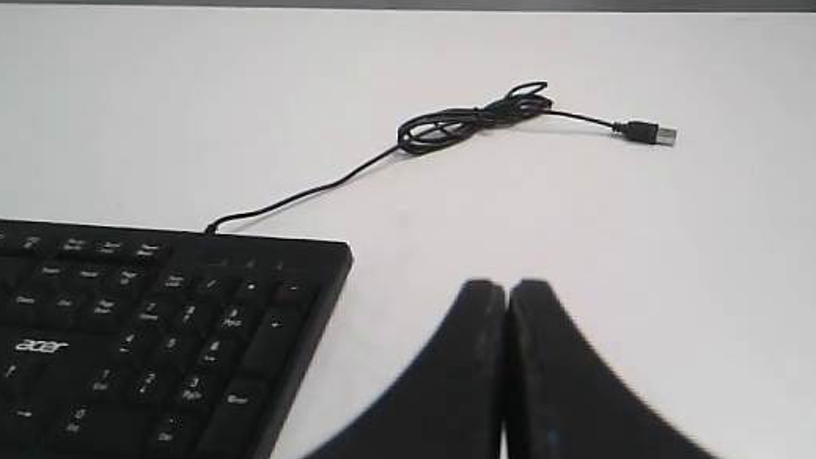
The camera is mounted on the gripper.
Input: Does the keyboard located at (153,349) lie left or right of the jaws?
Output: left
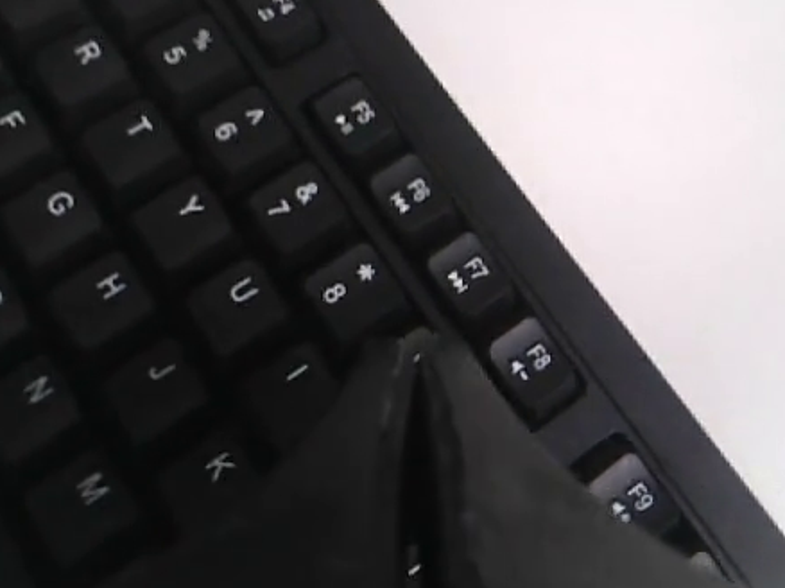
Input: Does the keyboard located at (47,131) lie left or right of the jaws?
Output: left
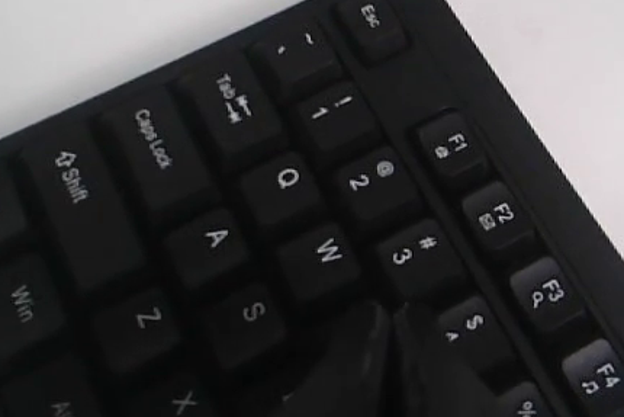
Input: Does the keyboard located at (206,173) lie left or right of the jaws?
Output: left
